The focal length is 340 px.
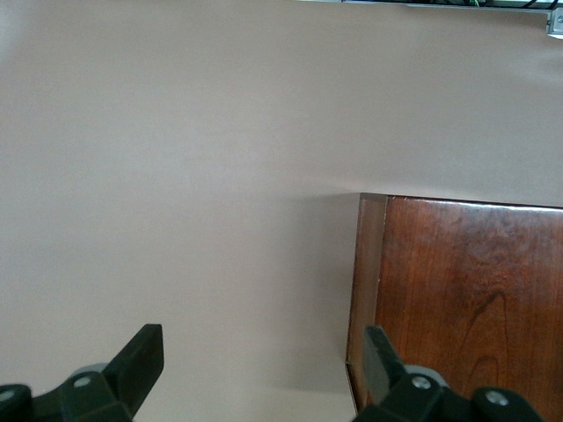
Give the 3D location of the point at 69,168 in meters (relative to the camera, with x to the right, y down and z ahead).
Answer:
(-0.429, -0.093, 0.675)

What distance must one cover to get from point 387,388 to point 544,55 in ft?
2.44

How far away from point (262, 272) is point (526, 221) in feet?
1.43

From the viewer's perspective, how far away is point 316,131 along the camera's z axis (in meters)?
0.64

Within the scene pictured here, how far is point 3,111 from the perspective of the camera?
26.48 inches

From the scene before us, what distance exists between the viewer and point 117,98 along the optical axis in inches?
25.93

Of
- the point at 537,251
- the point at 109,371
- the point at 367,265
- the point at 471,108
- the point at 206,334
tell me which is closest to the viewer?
the point at 109,371

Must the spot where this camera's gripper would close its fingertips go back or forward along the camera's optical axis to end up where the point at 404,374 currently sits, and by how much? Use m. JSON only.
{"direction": "back", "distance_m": 0.050}

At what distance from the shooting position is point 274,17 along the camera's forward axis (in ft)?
2.07

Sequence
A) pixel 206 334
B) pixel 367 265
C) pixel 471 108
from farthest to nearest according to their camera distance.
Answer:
pixel 206 334, pixel 471 108, pixel 367 265

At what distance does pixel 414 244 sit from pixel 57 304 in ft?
2.30

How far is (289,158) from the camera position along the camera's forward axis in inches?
25.58

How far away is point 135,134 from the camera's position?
0.66 metres

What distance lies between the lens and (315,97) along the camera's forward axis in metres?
0.64

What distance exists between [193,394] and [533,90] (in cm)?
88.1

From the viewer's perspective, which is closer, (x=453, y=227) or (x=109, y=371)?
(x=109, y=371)

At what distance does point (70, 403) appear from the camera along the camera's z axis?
0.320 feet

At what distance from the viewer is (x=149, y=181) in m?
0.67

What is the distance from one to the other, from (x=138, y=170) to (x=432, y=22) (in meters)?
0.62

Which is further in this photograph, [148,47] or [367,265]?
[148,47]

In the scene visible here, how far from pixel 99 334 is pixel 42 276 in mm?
167

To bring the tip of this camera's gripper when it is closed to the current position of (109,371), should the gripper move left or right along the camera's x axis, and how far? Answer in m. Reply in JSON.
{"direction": "left", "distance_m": 0.049}

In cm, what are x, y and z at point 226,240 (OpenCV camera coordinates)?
(-11.3, 5.0, 66.8)

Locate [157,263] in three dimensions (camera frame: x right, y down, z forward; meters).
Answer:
(-0.252, 0.097, 0.679)

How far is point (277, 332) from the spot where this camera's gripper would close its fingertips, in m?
0.54

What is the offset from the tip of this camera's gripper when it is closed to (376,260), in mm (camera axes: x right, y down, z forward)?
(138, 2, 310)
